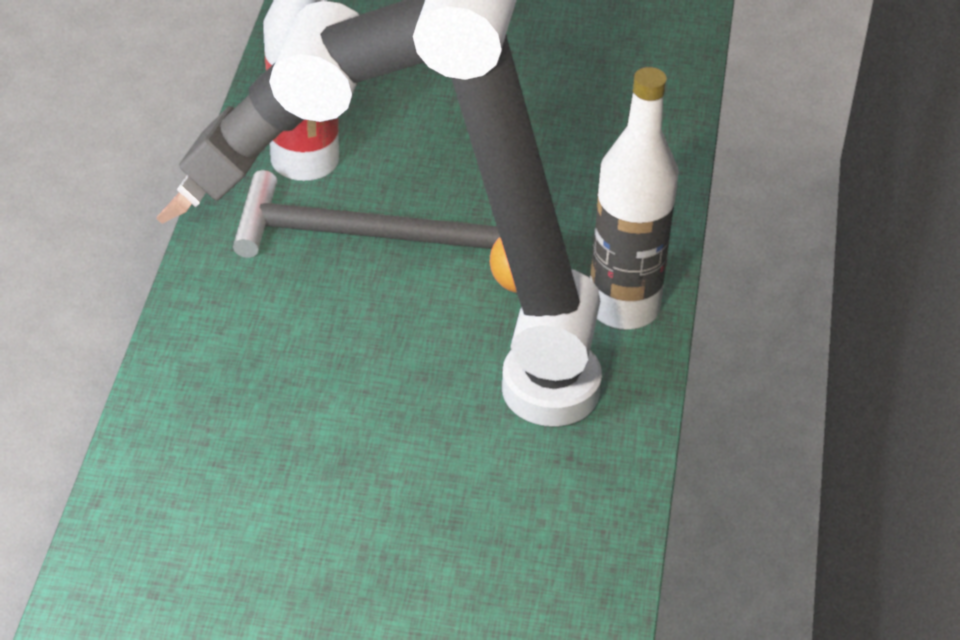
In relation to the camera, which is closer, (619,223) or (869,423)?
(619,223)

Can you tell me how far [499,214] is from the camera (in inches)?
74.01

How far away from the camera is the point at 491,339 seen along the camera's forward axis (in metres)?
2.119

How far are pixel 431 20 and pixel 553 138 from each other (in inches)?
25.11

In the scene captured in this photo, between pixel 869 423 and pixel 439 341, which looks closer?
pixel 439 341

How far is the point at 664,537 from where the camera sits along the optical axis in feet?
6.378

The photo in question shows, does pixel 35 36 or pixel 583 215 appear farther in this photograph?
pixel 35 36

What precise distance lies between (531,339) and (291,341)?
281 millimetres

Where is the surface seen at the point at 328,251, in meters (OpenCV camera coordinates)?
(-0.162, -0.073, 2.203)

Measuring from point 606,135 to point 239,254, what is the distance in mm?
453

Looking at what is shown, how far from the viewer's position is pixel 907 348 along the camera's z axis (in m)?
2.142

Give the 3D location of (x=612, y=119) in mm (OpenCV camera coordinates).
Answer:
(152, -230, 2371)

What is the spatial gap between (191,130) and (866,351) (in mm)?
1371

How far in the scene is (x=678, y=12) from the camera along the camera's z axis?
2517mm

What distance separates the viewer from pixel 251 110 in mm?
1895

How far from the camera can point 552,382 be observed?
201.8 cm

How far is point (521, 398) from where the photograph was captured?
6.631ft
